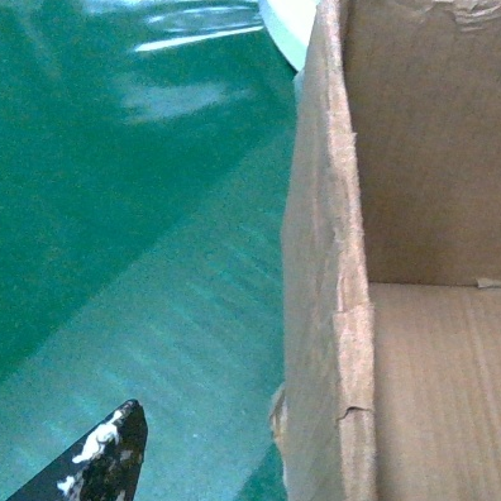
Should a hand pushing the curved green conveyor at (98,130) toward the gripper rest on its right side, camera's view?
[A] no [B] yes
A
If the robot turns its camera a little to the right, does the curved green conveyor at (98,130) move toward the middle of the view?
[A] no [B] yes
A
